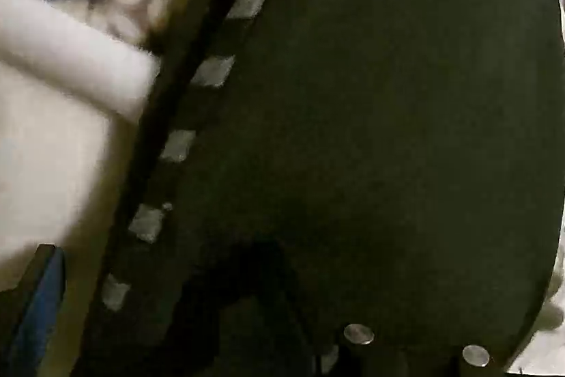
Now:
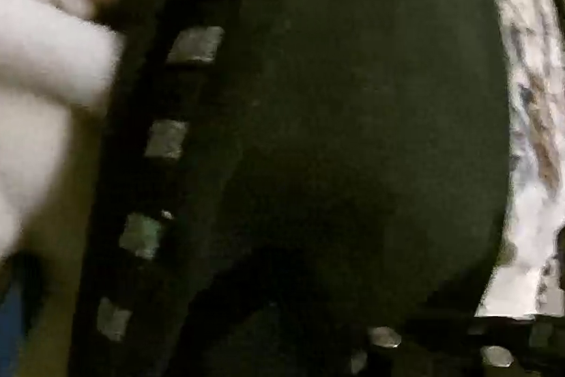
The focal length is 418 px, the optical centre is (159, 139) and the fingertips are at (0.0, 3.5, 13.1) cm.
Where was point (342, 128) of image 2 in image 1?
[353, 153]
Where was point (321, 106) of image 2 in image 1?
[331, 131]
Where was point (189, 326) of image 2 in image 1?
[181, 308]
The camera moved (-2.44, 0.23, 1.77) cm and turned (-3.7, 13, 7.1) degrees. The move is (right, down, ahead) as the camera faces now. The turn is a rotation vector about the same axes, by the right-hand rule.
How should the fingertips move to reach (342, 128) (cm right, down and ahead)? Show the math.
In image 1: (353, 153)
Lens distortion: noticeable, but triangulation still works here
With the camera's turn undone = (353, 153) rotated by (3.7, -13, -7.1) degrees = (246, 109)
Parallax in x = 246 − 342 = -96 px
Pixels from centre = 246 − 159 = 87 px
Depth = (focal length × move right − pixels from centre × move ahead) ÷ parallax = (418 × (-2.44) − 87 × 1.77) ÷ (-96) = (-1019.92 − 153.99) ÷ (-96) = -1173.91 ÷ (-96) = 12.2 cm
Right of the camera ≈ 5.7 cm
Down from the camera ≈ -0.4 cm
Offset = (right, down, depth) − fingertips = (5.7, -0.4, 12.2) − (0.0, 3.5, 13.1) = (5.7, -3.9, -0.9) cm
Between the fingers? no
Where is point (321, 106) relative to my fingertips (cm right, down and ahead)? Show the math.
In image 1: (331, 131)
Lens distortion: small
With the camera's turn undone = (331, 131) rotated by (3.7, -13, -7.1) degrees = (225, 91)
Parallax in x = 225 − 321 = -96 px
Pixels from centre = 225 − 159 = 66 px
Depth = (focal length × move right − pixels from centre × move ahead) ÷ parallax = (418 × (-2.44) − 66 × 1.77) ÷ (-96) = (-1019.92 − 116.82) ÷ (-96) = -1136.74 ÷ (-96) = 11.8 cm
Right of the camera ≈ 4.9 cm
Down from the camera ≈ -1.0 cm
Offset = (right, down, depth) − fingertips = (4.9, -1.0, 11.8) − (0.0, 3.5, 13.1) = (4.9, -4.5, -1.3) cm
Between the fingers? no
